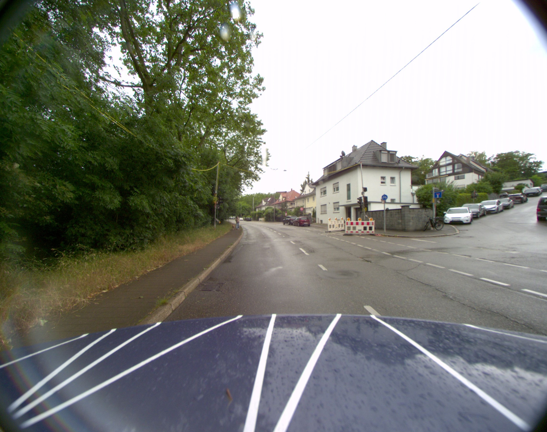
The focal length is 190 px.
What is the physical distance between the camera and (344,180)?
2688 centimetres

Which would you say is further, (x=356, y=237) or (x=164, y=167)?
(x=356, y=237)

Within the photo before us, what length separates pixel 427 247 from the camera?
9.10 meters

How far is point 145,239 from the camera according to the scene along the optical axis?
745cm

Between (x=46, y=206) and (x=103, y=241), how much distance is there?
2.47 meters

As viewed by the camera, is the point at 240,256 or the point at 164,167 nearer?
the point at 164,167

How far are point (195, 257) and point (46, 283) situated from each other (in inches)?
161

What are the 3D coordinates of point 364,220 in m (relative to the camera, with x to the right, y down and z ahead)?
(7.87, 0.23, 16.70)

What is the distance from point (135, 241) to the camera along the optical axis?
715 centimetres

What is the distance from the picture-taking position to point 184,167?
19.4 ft

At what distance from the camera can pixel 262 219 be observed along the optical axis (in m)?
72.6

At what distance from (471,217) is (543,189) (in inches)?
2336

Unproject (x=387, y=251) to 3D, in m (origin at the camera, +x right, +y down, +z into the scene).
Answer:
(5.09, 1.50, 8.62)

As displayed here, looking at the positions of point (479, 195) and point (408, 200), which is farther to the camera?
point (479, 195)

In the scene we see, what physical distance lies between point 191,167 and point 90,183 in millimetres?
2392

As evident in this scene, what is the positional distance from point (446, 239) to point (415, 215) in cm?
306

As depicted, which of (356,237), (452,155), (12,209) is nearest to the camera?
(12,209)

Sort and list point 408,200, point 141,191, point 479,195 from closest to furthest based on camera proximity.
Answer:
point 141,191
point 408,200
point 479,195

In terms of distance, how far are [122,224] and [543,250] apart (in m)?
15.8

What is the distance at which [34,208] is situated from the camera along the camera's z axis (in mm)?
3857

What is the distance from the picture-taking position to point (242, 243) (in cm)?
1222

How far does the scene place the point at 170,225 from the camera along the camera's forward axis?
403 inches

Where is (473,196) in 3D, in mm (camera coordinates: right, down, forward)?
(26427, -2824, 25518)
